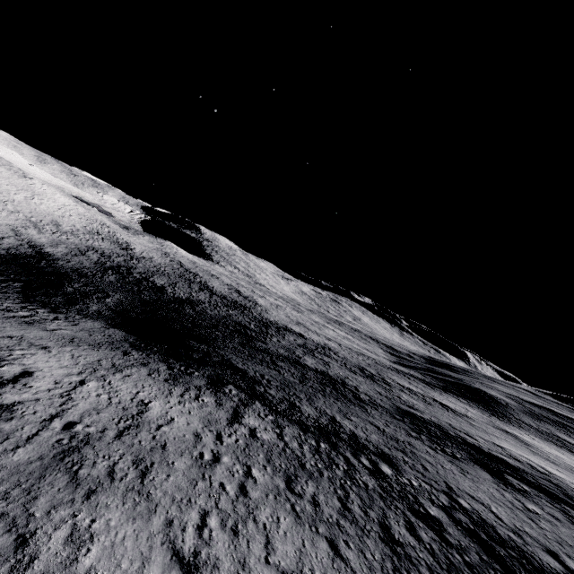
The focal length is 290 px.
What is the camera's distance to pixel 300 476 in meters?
14.6

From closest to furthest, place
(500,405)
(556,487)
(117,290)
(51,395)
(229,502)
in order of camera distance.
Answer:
1. (229,502)
2. (51,395)
3. (556,487)
4. (117,290)
5. (500,405)

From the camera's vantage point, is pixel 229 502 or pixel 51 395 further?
pixel 51 395

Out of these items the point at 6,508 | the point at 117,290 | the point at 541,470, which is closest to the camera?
the point at 6,508

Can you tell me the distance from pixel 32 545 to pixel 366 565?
34.2 feet

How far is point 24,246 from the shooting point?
59.3 m

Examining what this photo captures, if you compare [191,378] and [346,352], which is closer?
[191,378]

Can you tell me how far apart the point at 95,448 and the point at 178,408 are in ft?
21.2

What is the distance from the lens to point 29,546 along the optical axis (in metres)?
7.14

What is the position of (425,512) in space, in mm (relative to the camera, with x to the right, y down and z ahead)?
(7238, 11783, 14992)

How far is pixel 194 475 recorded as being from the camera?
1195 centimetres

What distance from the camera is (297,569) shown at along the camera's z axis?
923 cm

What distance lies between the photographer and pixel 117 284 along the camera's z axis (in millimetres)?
59156

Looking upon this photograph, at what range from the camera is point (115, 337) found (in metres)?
32.0

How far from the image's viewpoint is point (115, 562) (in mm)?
7492

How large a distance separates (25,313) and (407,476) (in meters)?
39.5

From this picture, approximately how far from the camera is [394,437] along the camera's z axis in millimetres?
24906

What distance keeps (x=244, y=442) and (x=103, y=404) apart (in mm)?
7925

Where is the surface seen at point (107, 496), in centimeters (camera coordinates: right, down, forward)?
(-592, 689, 945)

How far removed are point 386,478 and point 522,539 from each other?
697 centimetres

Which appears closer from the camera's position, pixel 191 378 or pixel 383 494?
pixel 383 494

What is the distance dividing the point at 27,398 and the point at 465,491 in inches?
1007

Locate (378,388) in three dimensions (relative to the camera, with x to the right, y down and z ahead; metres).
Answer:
(13.38, 14.96, 42.19)
